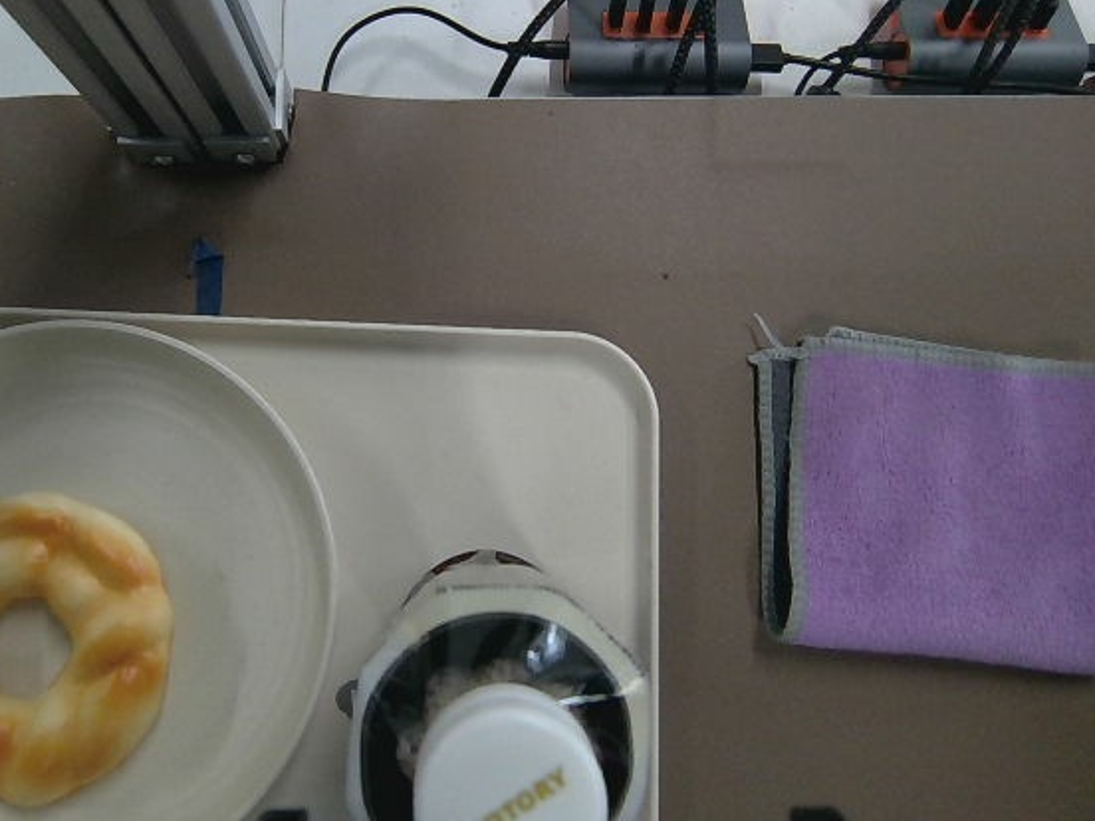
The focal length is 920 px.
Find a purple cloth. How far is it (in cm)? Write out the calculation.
Pixel: (937, 506)
Edge pixels: (921, 342), (921, 655)
Apparent span = 655 − 342 = 313 px
Physical span ≈ 11.7 cm
Depth = focal length × physical span ÷ apparent span = 920 × 11.7 ÷ 313 = 34.4 cm
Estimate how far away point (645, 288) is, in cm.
37.4
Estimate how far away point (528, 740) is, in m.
0.158
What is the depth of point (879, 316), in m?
0.372
